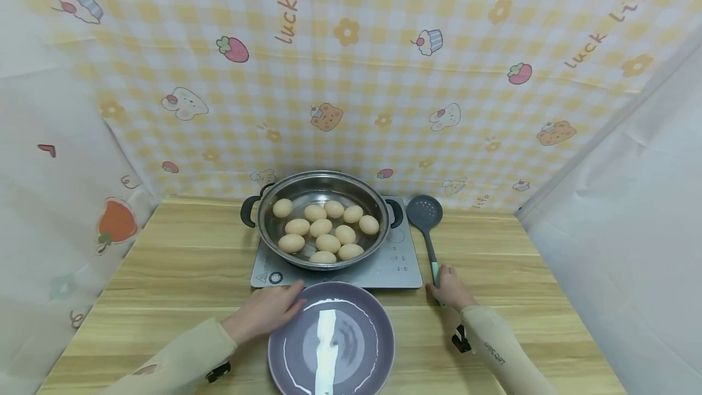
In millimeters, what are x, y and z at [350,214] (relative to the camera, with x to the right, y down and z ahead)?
(-9, 45, 578)

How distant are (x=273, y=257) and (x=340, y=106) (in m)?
0.36

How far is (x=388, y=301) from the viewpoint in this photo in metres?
0.57

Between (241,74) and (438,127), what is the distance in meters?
0.40

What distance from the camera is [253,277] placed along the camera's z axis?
1.620ft

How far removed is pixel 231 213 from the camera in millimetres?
643

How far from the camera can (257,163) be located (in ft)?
2.00

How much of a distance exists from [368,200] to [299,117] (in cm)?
26.1

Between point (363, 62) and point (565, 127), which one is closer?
point (363, 62)

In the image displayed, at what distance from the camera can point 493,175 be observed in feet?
2.23

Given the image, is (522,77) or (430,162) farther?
(430,162)

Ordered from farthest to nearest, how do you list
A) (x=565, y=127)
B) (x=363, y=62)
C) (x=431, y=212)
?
(x=431, y=212)
(x=565, y=127)
(x=363, y=62)

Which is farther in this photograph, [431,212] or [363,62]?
[431,212]

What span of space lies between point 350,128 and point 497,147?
360 mm

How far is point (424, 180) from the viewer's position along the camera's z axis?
69.3 centimetres

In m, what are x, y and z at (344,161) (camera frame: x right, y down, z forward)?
(-0.025, -0.095, 0.615)

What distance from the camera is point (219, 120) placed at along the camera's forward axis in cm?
50.7

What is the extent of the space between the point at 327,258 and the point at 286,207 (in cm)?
16.6

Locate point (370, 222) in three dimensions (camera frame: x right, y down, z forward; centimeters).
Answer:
(3.4, 6.2, 56.3)

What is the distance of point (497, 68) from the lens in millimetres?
471

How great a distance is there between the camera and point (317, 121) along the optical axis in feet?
1.71

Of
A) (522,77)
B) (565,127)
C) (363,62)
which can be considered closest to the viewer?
(363,62)

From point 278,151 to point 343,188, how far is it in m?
0.18
